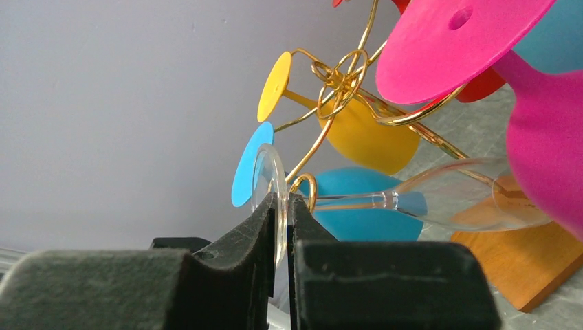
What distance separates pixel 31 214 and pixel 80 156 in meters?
0.169

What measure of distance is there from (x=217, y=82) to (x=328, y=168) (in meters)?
0.286

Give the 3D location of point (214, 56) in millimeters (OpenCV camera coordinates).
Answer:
(-140, -184, 508)

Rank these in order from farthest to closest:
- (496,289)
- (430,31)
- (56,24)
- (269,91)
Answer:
(56,24) → (496,289) → (269,91) → (430,31)

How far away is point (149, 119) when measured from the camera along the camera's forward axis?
21.09 inches

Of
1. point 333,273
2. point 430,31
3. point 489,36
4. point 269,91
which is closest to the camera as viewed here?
point 333,273

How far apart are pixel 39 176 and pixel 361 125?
1.957ft

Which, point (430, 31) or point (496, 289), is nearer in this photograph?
point (430, 31)

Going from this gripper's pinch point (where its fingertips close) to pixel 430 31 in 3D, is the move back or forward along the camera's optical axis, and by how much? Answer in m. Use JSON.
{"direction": "back", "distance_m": 0.035}

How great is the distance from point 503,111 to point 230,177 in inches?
19.34

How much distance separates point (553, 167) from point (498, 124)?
1.205 ft

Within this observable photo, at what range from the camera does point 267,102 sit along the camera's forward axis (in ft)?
0.996

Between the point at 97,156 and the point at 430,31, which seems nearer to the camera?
the point at 430,31

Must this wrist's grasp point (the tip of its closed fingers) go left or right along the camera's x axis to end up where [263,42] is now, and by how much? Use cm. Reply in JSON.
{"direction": "left", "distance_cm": 5.1}

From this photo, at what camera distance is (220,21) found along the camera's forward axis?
48.7 cm

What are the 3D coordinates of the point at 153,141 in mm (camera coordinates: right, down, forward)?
(-267, -40, 554)

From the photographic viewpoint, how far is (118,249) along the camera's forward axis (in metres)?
0.646

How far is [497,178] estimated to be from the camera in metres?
0.186

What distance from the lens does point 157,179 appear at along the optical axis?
58.9cm

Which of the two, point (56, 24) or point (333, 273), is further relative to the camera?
point (56, 24)

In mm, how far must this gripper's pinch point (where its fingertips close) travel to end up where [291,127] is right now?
451

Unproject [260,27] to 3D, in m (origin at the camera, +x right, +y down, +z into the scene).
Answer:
(-0.062, -0.229, 0.501)

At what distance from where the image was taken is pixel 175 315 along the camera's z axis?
0.097ft

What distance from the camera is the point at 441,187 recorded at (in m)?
0.189

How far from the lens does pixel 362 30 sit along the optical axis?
0.535 m

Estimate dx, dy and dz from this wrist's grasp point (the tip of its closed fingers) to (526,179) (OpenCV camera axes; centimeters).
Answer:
(12.2, -1.1, 0.0)

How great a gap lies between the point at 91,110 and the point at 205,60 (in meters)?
0.216
